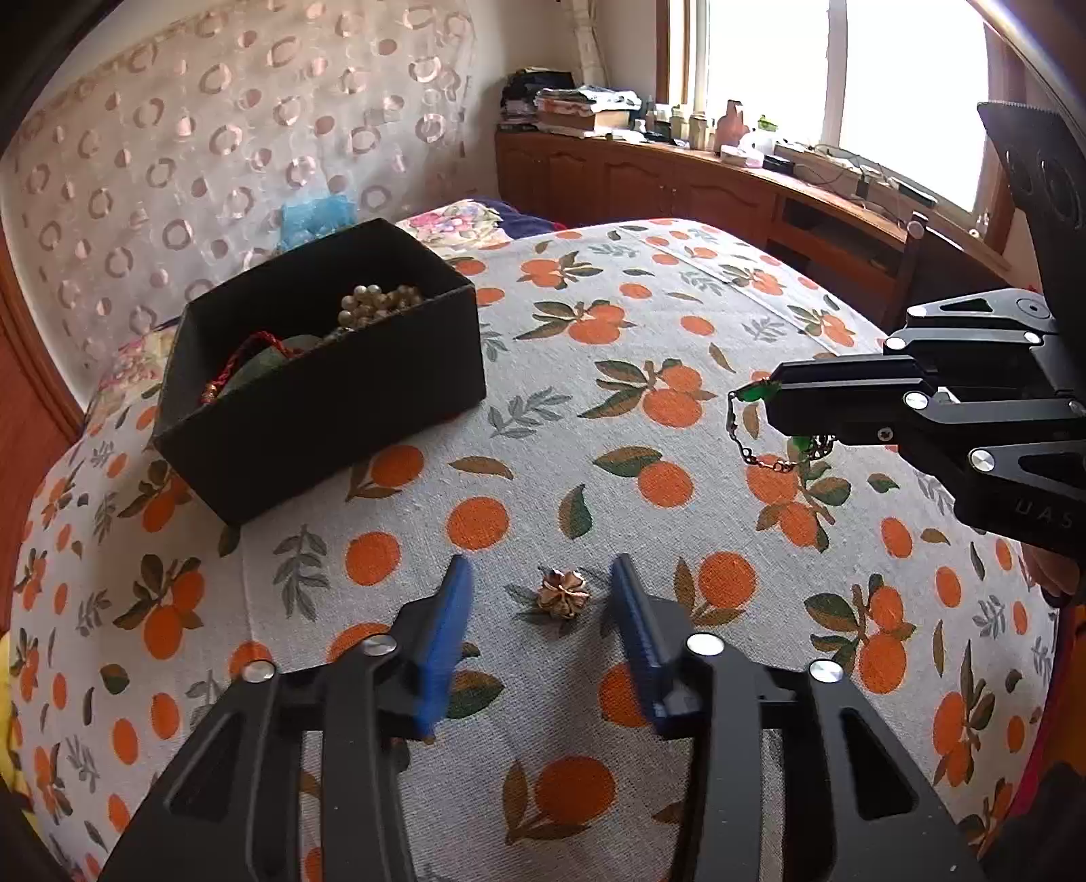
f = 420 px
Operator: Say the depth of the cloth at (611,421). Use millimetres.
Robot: 172
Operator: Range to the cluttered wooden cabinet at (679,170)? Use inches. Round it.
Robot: 43
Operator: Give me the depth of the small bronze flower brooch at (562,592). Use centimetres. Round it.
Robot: 12
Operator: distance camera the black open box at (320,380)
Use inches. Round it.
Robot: 5
